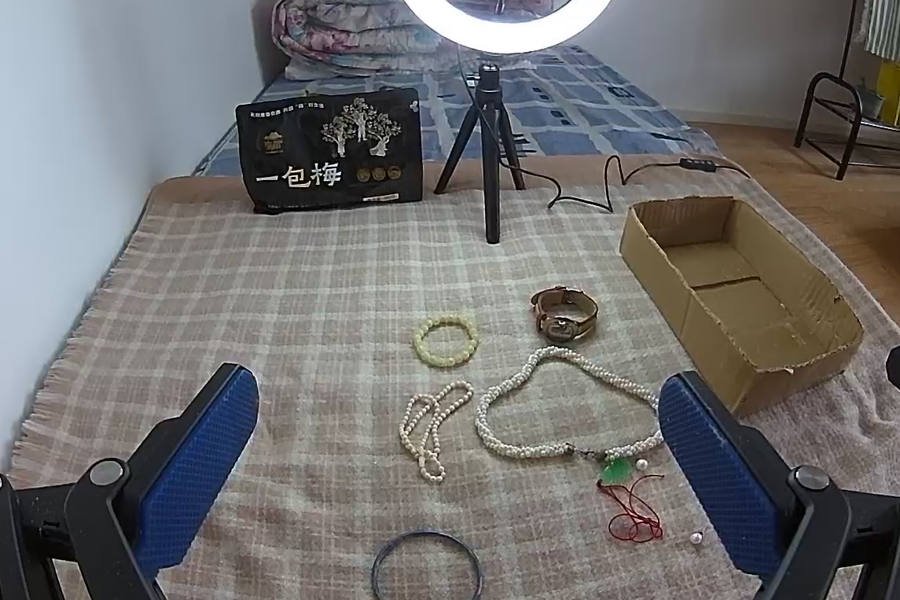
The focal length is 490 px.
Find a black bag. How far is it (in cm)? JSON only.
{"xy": [335, 162], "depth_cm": 59.8}
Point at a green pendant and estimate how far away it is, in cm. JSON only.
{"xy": [618, 471], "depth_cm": 31.2}
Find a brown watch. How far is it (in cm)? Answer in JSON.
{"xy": [564, 313], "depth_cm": 46.0}
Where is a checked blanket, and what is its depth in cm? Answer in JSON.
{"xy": [294, 304], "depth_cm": 46.4}
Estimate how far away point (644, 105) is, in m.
1.091
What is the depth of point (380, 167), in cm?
61.0
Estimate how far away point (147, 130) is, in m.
0.612
